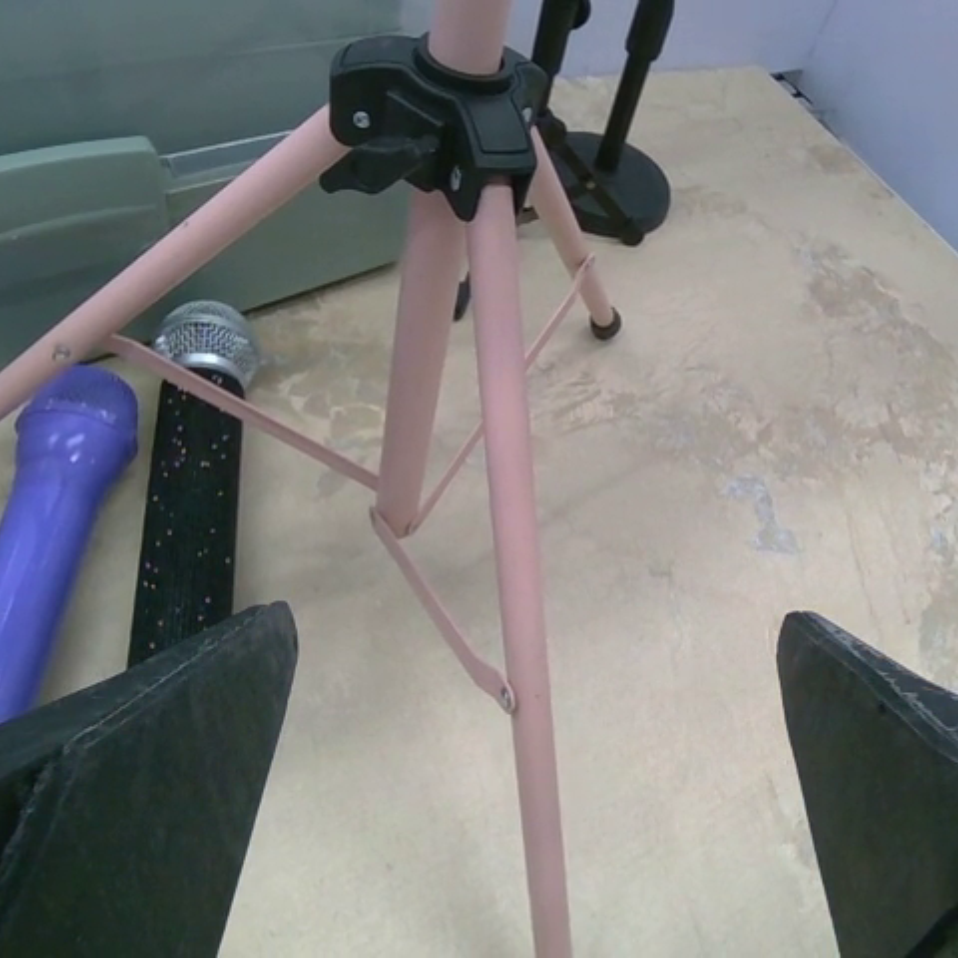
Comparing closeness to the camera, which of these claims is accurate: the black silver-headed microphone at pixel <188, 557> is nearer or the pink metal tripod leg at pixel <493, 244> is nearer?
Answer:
the pink metal tripod leg is nearer
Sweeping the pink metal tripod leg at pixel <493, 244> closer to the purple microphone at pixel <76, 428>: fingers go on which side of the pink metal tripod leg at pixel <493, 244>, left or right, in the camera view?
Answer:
right
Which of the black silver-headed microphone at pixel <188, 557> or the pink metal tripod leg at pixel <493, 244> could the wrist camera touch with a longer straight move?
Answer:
the black silver-headed microphone
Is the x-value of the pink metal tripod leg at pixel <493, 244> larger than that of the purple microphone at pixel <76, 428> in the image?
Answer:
yes
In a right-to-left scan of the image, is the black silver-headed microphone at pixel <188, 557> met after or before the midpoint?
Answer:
after
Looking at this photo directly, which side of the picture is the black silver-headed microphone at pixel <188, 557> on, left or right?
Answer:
left
